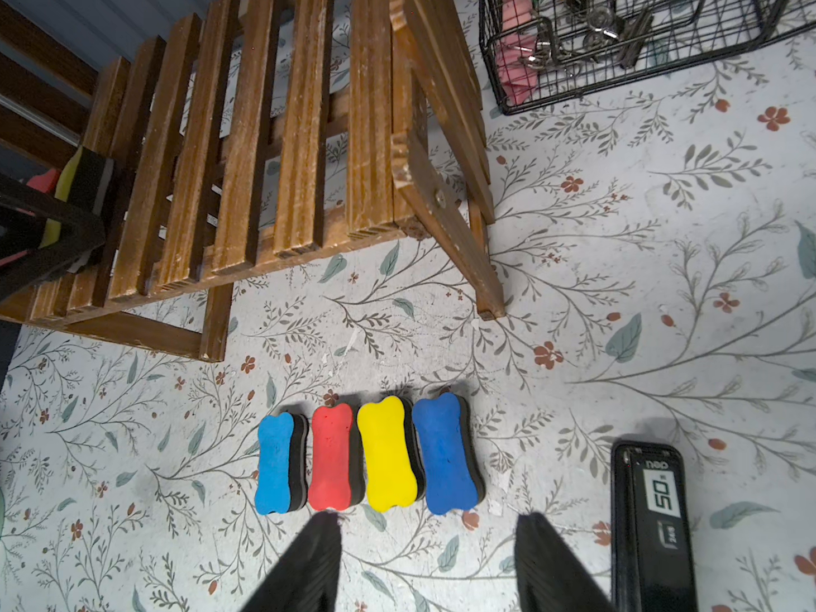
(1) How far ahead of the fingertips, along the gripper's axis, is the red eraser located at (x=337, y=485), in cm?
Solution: 13.3 cm
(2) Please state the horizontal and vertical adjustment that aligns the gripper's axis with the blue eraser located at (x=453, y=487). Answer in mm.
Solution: 13 mm right, 113 mm down
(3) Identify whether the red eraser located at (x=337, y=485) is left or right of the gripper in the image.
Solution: left
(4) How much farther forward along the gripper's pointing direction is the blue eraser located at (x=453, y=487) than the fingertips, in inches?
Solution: 4.3 in
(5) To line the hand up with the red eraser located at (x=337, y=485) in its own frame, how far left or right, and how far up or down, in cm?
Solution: 7.0 cm left, 13.9 cm down
